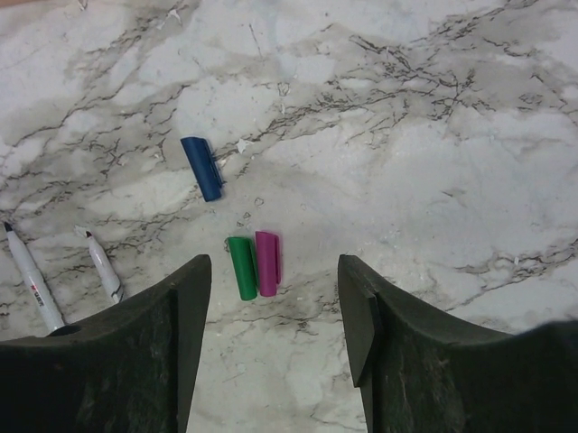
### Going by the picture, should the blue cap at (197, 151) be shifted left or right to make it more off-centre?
left

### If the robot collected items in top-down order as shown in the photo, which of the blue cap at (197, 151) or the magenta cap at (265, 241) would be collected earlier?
the blue cap

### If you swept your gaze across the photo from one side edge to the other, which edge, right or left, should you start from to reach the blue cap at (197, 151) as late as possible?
right

